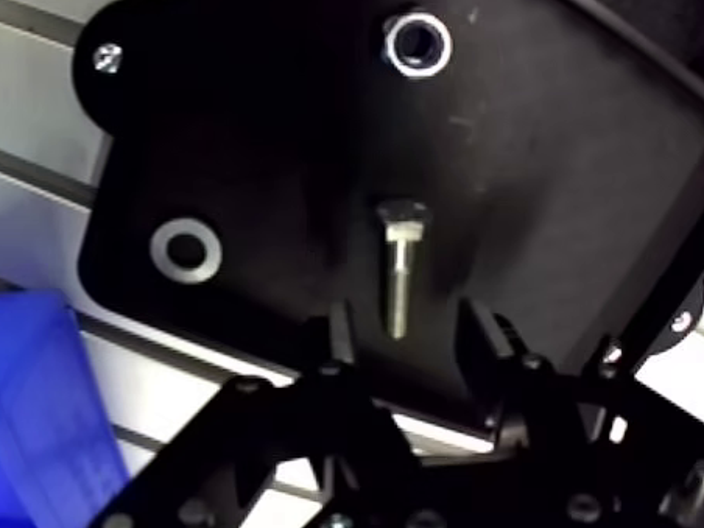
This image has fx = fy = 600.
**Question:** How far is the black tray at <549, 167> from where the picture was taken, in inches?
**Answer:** The camera is 7.2in from the black tray at <549, 167>.

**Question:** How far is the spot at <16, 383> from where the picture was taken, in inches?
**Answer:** The camera is 5.9in from the spot at <16, 383>.

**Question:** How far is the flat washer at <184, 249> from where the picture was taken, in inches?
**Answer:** The camera is 7.4in from the flat washer at <184, 249>.

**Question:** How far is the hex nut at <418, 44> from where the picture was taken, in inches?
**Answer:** The camera is 6.2in from the hex nut at <418, 44>.

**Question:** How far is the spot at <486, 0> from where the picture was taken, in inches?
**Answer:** The camera is 6.2in from the spot at <486, 0>.

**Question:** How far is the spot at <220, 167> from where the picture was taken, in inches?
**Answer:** The camera is 6.9in from the spot at <220, 167>.

